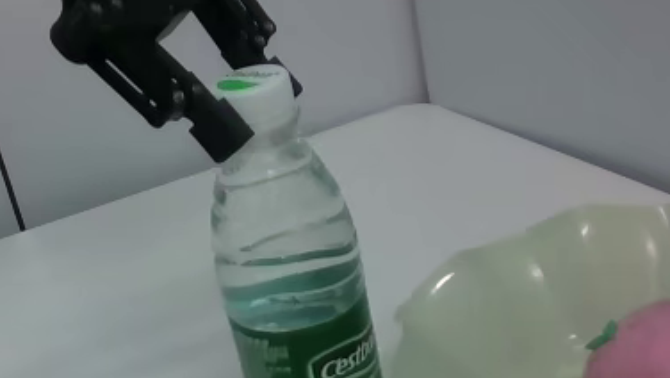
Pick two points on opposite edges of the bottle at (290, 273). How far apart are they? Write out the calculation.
Real size ≈ 5.8 cm
Edges: (219, 287), (360, 261)
Size in the image = √((360 − 219)² + (287 − 261)²) = 143 px
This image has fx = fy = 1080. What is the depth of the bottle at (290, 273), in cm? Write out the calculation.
Distance = focal length × real size ÷ size in the image = 1080 × 5.8 ÷ 143 = 43.8 cm
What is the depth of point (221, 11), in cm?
42.8
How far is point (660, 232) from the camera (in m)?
0.52
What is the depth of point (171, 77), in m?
0.39
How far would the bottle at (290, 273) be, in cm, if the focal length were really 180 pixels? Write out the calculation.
Distance = focal length × real size ÷ size in the image = 180 × 5.8 ÷ 143 = 7.3 cm
